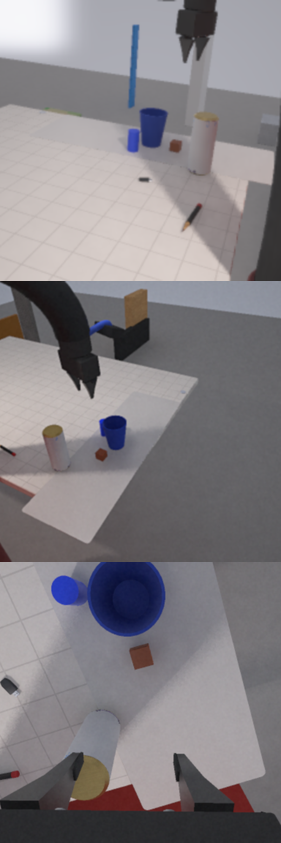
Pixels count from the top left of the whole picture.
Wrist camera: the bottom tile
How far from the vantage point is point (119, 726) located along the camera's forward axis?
14.74 inches

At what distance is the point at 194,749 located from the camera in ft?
1.314

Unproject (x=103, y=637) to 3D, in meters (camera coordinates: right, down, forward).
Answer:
(-0.048, -0.085, 0.348)

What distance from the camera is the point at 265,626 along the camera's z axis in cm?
114.7

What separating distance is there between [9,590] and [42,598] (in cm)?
4.1

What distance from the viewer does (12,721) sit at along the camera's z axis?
1.283 ft

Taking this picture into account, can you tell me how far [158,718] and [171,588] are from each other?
0.173 m

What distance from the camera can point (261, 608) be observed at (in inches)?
44.29

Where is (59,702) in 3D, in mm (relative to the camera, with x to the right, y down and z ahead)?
(-114, 1, 380)

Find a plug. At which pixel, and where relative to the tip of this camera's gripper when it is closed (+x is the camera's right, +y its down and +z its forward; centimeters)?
(9, 687), offset (-17.2, -5.0, 22.3)

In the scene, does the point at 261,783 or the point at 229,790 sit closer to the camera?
the point at 229,790

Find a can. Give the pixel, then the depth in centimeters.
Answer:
[96, 753], 26.8 centimeters

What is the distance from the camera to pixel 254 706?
126.9 cm

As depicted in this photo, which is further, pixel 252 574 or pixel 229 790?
pixel 252 574

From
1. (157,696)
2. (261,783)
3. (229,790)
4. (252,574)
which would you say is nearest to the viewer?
(157,696)

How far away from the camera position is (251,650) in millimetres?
1182

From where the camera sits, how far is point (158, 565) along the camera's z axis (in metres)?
0.320

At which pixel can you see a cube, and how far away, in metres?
(141, 656), 0.331 metres

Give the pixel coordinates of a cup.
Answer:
[126, 596]

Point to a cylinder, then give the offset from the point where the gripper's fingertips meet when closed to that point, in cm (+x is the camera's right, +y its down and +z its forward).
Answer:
[68, 591], offset (-6.8, -14.6, 13.7)

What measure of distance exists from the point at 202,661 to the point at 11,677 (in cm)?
26.1

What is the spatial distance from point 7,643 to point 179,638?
22.6cm
